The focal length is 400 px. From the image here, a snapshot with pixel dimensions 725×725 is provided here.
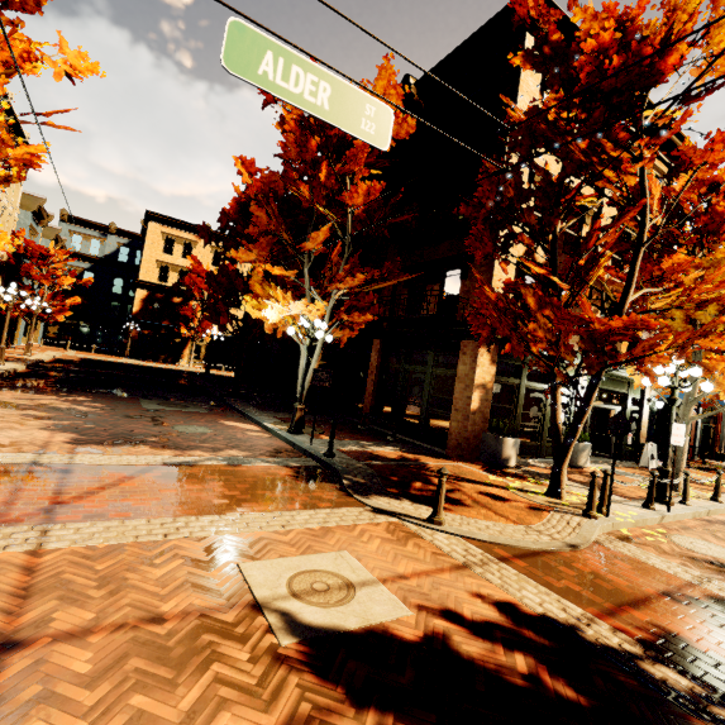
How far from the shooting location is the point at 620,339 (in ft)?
25.1

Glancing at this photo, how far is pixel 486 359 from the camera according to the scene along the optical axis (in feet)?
39.2

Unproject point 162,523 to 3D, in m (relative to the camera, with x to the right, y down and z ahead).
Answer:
(-2.47, 1.98, 5.09)

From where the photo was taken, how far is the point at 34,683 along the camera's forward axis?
2.60 metres

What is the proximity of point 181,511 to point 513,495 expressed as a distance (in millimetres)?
6469

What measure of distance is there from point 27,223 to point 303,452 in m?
32.4

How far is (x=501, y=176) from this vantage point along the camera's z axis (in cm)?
914

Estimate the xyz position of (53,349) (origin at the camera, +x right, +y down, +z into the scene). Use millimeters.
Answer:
(-28603, -1217, 37887)

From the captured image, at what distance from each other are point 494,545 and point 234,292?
15.9 meters

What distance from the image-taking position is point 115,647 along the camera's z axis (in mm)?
2992

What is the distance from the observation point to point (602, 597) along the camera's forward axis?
15.9ft

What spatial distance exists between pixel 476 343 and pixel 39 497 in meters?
10.2

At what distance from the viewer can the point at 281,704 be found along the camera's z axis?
271cm

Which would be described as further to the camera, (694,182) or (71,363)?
(71,363)

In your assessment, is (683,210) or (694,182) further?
(683,210)

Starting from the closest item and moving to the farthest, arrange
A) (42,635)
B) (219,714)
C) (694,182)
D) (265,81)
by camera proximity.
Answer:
(219,714)
(42,635)
(265,81)
(694,182)

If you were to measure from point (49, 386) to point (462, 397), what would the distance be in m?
14.7

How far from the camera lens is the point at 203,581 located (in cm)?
398

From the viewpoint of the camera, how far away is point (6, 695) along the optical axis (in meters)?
2.50

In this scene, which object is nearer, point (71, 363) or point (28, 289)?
point (71, 363)

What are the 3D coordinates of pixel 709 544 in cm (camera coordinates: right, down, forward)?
(650, 340, 759)

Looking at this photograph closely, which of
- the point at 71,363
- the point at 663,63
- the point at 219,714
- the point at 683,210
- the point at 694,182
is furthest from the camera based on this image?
the point at 71,363

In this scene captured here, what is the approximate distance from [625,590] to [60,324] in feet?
189
